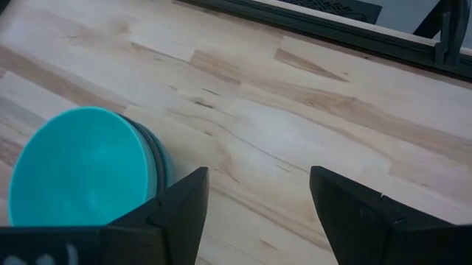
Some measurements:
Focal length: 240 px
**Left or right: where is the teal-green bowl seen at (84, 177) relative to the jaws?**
Hmm, left.

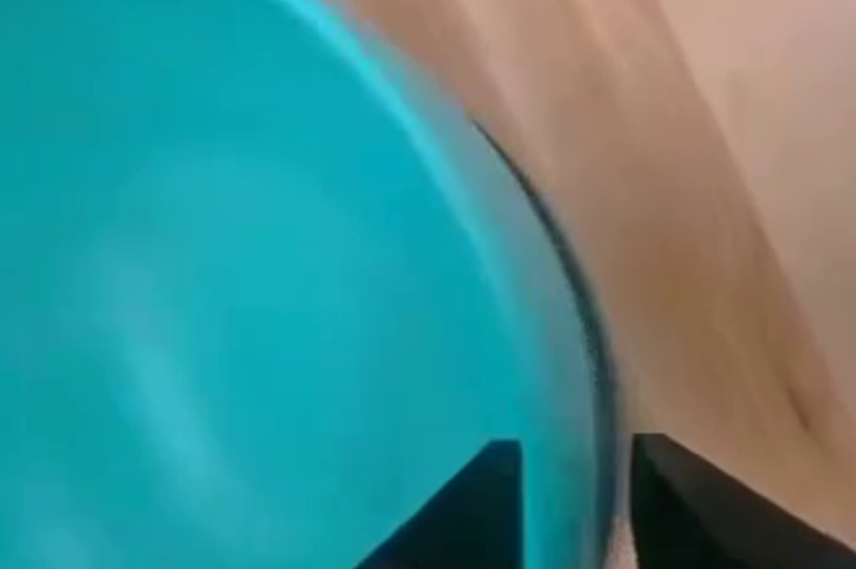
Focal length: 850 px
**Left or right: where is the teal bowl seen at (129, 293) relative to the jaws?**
Hmm, left.

